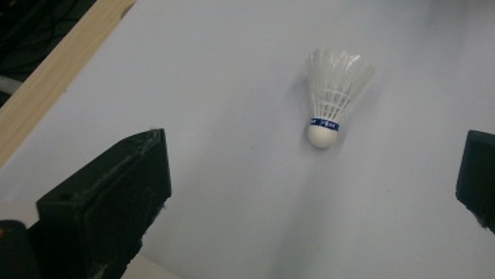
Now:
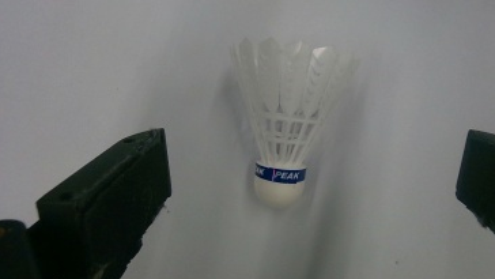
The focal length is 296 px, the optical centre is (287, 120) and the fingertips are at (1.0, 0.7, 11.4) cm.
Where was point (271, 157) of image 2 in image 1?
[321, 113]
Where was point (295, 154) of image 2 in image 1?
[334, 113]
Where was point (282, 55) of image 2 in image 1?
[335, 56]
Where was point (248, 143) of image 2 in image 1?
[305, 115]
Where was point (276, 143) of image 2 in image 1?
[325, 105]
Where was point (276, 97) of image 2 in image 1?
[328, 78]
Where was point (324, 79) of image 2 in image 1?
[354, 72]
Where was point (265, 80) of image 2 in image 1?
[324, 69]
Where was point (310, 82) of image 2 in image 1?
[347, 72]
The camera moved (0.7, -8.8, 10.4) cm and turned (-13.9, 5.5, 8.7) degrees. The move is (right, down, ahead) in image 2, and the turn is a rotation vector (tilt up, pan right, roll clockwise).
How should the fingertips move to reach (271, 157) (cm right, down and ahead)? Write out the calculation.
In image 1: (321, 113)
Lens distortion: small
Corrected for the turn = (321, 113) rotated by (13.9, -5.5, -8.7) degrees = (286, 37)
Parallax in y = 37 − 157 = -120 px
Pixels from centre = 37 − 120 = -83 px
Depth = (focal length × move down − pixels from centre × move ahead) / parallax = (296 × (-8.8) − (-83) × 10.4) / (-120) = (-2604.8 − (-863.2)) / (-120) = -1741.6 / (-120) = 14.5 cm
Right of the camera = (x − centre x) × depth / focal length = (271 − 287) × 14.5 / 296 = -0.8 cm
Down from the camera = (y − centre y) × depth / focal length = (157 − 120) × 14.5 / 296 = 1.8 cm
Offset = (right, down, depth) − fingertips = (-0.8, 1.8, 14.5) − (1.0, 0.7, 11.4) = (-1.8, 1.1, 3.1) cm
If I closed now, would that point be between the fingertips? no
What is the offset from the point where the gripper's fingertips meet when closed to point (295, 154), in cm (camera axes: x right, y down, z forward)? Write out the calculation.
In image 1: (334, 113)
Lens distortion: small
Corrected for the turn = (334, 113) rotated by (13.9, -5.5, -8.7) degrees = (299, 35)
Parallax in y = 35 − 154 = -119 px
Pixels from centre = 35 − 120 = -85 px
Depth = (focal length × move down − pixels from centre × move ahead) / parallax = (296 × (-8.8) − (-85) × 10.4) / (-119) = (-2604.8 − (-884)) / (-119) = -1720.8 / (-119) = 14.5 cm
Right of the camera = (x − centre x) × depth / focal length = (295 − 287) × 14.5 / 296 = 0.4 cm
Down from the camera = (y − centre y) × depth / focal length = (154 − 120) × 14.5 / 296 = 1.7 cm
Offset = (right, down, depth) − fingertips = (0.4, 1.7, 14.5) − (1.0, 0.7, 11.4) = (-0.6, 1.0, 3.1) cm
If I closed now, would that point be between the fingertips? no
